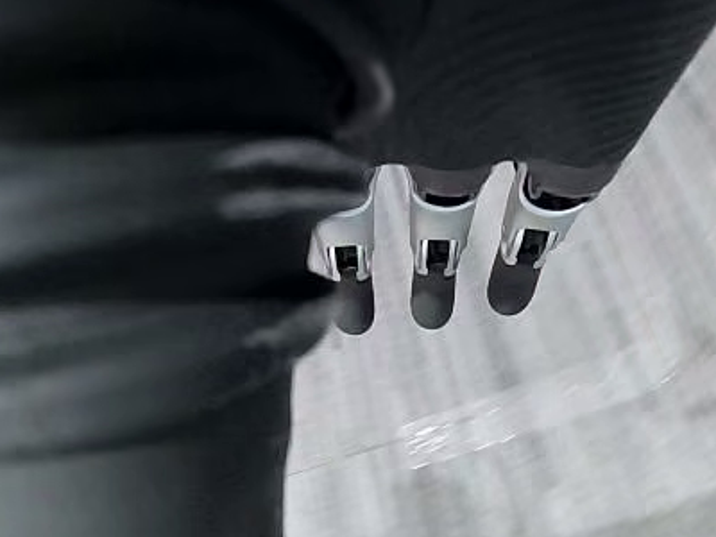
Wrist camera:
In this image, the depth of point (586, 272) is roughly 59.9 cm.
The range from the camera to point (648, 514) is 47.5 cm.
The scene depth at point (613, 398) is 53.1 cm.
The straight-line distance between point (648, 514) and point (204, 33) is 57.7 cm.
